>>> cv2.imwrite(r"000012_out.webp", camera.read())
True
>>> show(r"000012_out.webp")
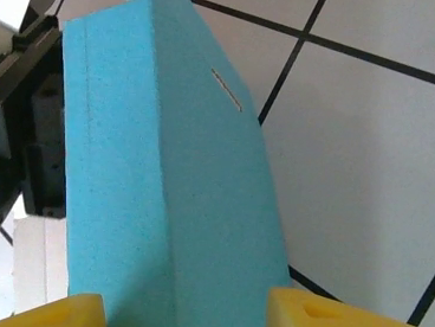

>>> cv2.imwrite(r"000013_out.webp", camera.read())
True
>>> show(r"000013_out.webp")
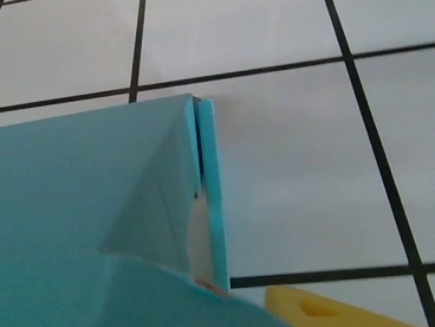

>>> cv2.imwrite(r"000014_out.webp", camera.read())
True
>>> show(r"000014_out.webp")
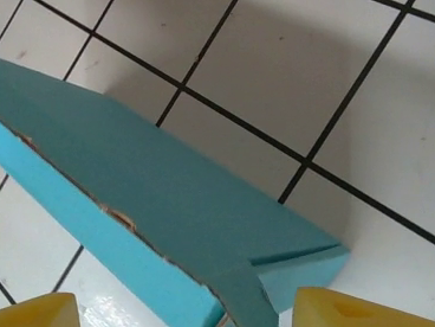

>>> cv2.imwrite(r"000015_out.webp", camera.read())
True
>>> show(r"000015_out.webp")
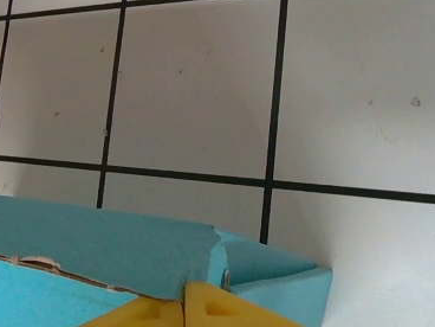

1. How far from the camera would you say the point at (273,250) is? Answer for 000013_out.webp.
6.4 inches
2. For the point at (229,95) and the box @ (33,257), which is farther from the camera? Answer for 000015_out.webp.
The point at (229,95)
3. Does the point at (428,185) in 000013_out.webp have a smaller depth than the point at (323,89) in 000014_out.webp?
Yes
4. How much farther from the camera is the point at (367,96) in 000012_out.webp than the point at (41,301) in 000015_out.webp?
3.9 inches
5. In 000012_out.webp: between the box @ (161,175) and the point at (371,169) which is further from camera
The point at (371,169)
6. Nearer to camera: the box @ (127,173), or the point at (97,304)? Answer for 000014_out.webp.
The box @ (127,173)
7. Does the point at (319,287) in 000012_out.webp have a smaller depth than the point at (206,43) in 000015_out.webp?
Yes
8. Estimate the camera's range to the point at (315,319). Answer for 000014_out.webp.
3.2 inches
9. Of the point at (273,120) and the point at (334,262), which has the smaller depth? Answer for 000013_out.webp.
The point at (334,262)
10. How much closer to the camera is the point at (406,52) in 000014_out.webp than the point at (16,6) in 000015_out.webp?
2.2 inches
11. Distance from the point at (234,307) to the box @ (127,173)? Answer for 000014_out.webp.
2.9 inches
